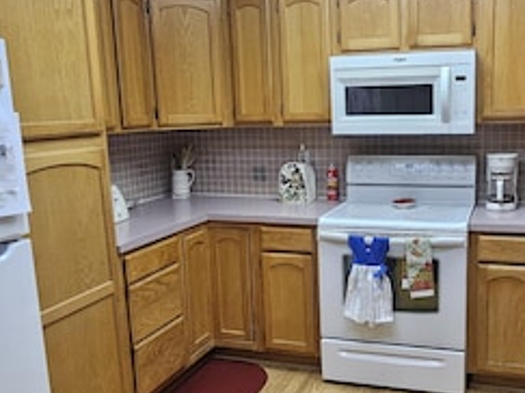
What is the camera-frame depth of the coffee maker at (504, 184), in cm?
292.4
